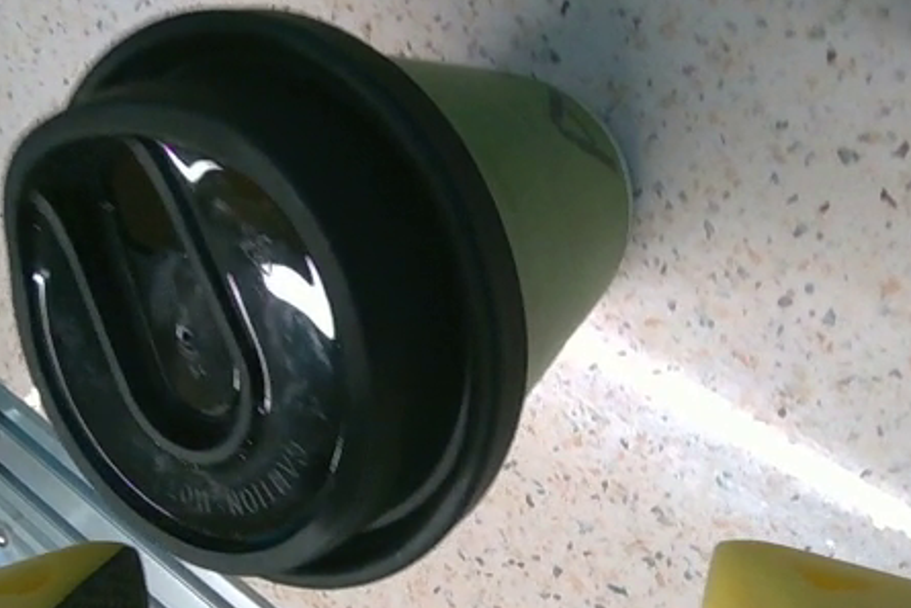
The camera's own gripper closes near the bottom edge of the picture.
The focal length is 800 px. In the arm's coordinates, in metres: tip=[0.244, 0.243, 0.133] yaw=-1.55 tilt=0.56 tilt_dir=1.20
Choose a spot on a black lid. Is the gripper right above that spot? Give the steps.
Black lid: pixel (267, 289)
Where the gripper would land: (466, 531)
Gap right in the picture ≈ -0.020 m
Gap up in the picture ≈ 0.032 m
Picture right, in the arm's axes = (cos(yaw), sin(yaw)) = (cos(-1.55), sin(-1.55)) = (0.021, -1.000)
Picture up, in the arm's axes = (-sin(yaw), cos(yaw)) = (1.000, 0.021)
Move = gap right × picture right + gap up × picture up = -0.020 × (0.021, -1.000) + 0.032 × (1.000, 0.021) = (0.032, 0.021) m
Target = tip + move = (0.244, 0.243) + (0.032, 0.021) = (0.276, 0.264) m
Distance to move = √(0.032² + 0.021²) = 0.038 m
Lined up (within 0.02 m)? 0.038 ≥ 0.02, so no
